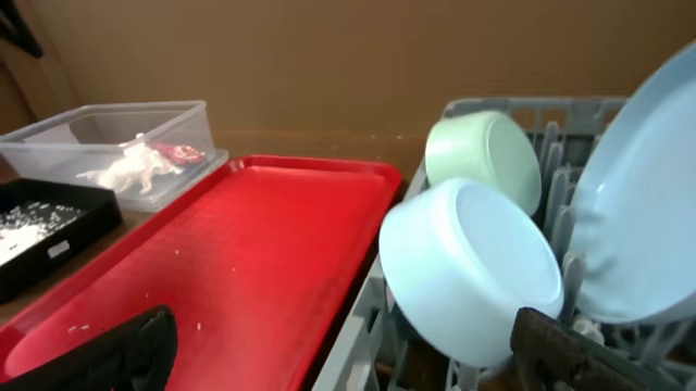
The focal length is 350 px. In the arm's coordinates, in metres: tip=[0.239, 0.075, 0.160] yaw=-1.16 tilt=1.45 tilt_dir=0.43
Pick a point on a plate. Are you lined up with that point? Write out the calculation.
Plate: pixel (643, 196)
Spot straight below the gripper: below the picture
Error right in the picture ≈ 0.211 m
Error up in the picture ≈ 0.160 m
Picture right, in the arm's axes = (cos(yaw), sin(yaw)) = (cos(-1.16), sin(-1.16)) = (0.399, -0.917)
Picture up, in the arm's axes = (-sin(yaw), cos(yaw)) = (0.917, 0.399)
Move = error right × picture right + error up × picture up = 0.211 × (0.399, -0.917) + 0.160 × (0.917, 0.399) = (0.231, -0.130) m
Goal = tip + move = (0.239, 0.075) + (0.231, -0.130) = (0.470, -0.055) m
Distance to move = √(0.231² + (-0.130)²) = 0.265 m
Lined up (within 0.02 m)? 0.265 ≥ 0.02, so no
